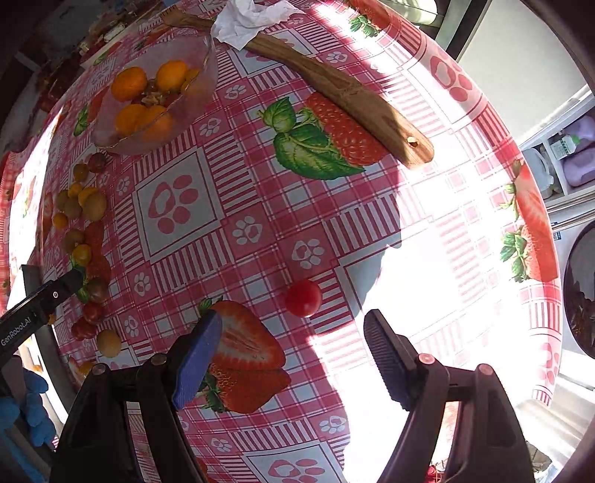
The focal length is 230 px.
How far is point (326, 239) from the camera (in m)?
0.138
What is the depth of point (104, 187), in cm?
16.4
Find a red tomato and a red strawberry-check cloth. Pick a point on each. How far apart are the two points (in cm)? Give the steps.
Red tomato: pixel (304, 295), depth: about 12.3 cm
Red strawberry-check cloth: pixel (273, 191), depth: about 14.3 cm
Offset in the image plane: about 6.5 cm
Depth offset = 14.3 - 12.3 = 2.0 cm
Straight-line distance = sqrt(offset in the image plane^2 + depth offset^2) = sqrt(6.5^2 + 2.0^2) = 6.8 cm
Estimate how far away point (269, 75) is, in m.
0.152
